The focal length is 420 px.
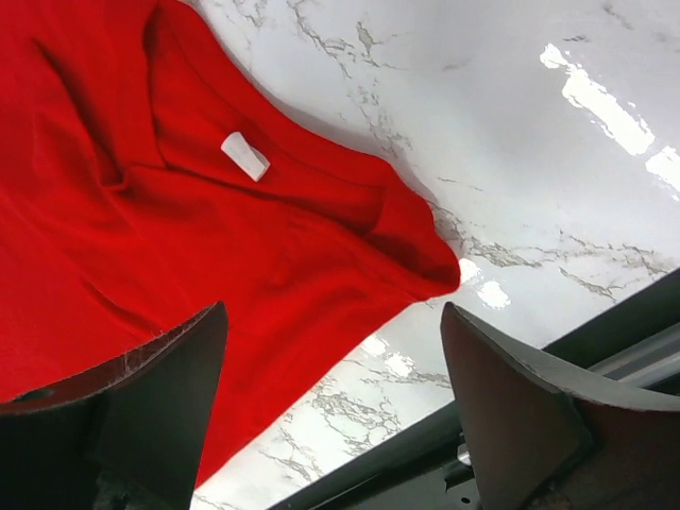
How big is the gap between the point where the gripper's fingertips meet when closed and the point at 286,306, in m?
0.115

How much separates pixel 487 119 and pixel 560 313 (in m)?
0.106

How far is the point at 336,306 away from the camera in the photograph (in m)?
0.245

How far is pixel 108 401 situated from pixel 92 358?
0.358 metres

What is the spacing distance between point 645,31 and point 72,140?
28.6 centimetres

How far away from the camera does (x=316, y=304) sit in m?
0.250

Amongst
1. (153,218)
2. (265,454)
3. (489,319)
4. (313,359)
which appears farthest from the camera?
(265,454)

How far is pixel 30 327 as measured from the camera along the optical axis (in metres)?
0.387

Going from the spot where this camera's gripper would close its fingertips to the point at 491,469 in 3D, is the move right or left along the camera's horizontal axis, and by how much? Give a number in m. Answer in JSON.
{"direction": "right", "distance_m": 0.040}

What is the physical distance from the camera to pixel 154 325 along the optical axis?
1.017 feet

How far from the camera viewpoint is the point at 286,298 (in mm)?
256

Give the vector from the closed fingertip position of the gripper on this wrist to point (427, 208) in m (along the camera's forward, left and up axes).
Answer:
(0.053, -0.045, 0.044)

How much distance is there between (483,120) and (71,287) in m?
0.328

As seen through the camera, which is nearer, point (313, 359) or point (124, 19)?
point (124, 19)

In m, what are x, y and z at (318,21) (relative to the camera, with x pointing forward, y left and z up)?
(0.183, 0.009, 0.104)

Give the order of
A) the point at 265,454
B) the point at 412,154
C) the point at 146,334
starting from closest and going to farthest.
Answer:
the point at 412,154 → the point at 146,334 → the point at 265,454

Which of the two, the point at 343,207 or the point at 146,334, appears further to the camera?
the point at 146,334

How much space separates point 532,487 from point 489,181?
0.460ft

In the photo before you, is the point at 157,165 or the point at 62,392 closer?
the point at 62,392

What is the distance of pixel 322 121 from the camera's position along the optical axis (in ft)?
0.668

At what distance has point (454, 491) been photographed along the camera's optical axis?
29.6 centimetres

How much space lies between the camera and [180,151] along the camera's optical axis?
23.1cm

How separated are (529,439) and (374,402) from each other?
0.215 m

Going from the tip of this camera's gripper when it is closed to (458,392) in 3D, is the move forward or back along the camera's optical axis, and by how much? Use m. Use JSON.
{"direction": "back", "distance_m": 0.020}

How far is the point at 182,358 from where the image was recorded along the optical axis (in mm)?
105

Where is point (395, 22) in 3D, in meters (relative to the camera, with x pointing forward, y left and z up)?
(0.173, -0.024, 0.098)

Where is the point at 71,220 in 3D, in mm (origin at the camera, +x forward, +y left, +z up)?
(273, 177, 24)
